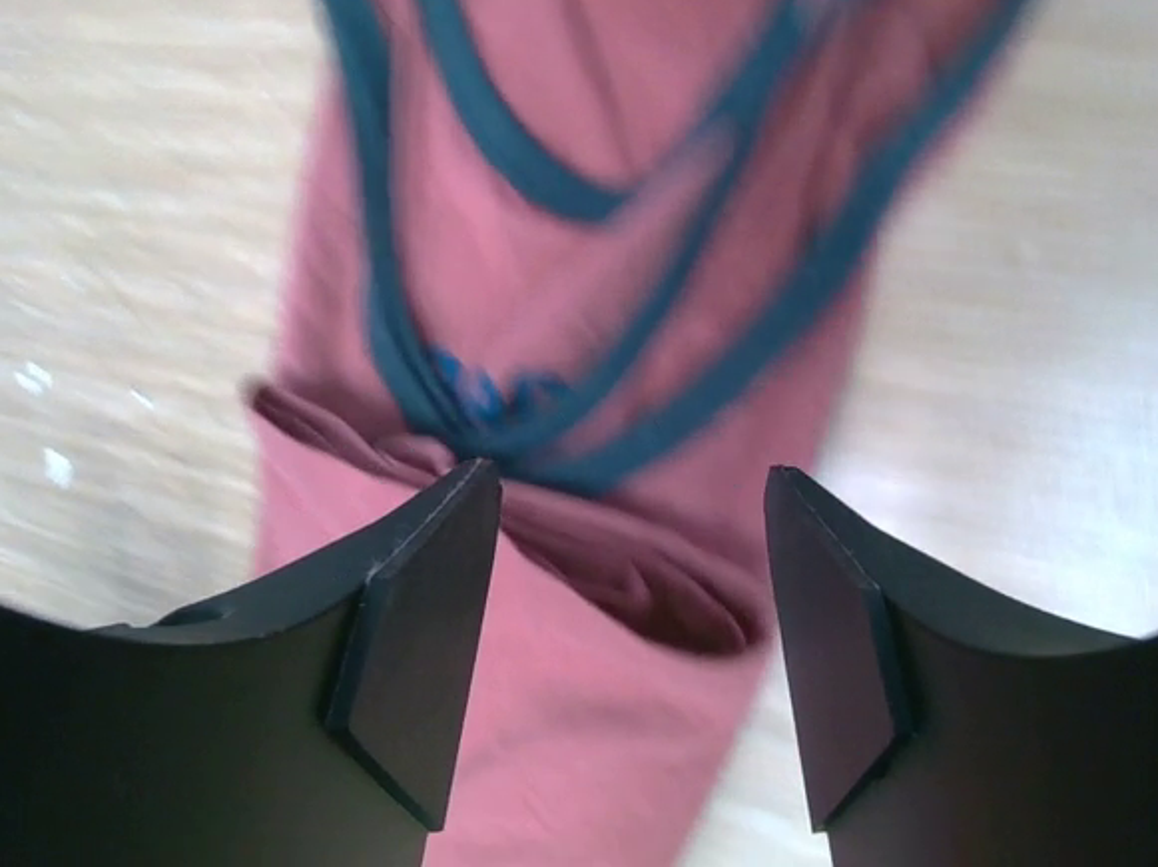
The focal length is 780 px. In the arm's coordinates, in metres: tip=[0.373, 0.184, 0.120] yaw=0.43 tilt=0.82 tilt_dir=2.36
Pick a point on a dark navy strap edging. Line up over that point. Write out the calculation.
Dark navy strap edging: at (818, 284)
Spot straight below the gripper: (748, 408)
Gap right in the picture ≈ 0.021 m
Gap up in the picture ≈ 0.039 m
Picture right, in the arm's axes = (cos(yaw), sin(yaw)) = (cos(0.43), sin(0.43)) = (0.909, 0.417)
Picture up, in the arm's axes = (-sin(yaw), cos(yaw)) = (-0.417, 0.909)
Move = gap right × picture right + gap up × picture up = 0.021 × (0.909, 0.417) + 0.039 × (-0.417, 0.909) = (0.003, 0.044) m
New position = tip + move = (0.373, 0.184) + (0.003, 0.044) = (0.376, 0.228) m
Distance to move = √(0.003² + 0.044²) = 0.044 m
Lined up before moving (within 0.02 m)? 0.044 ≥ 0.02, so no
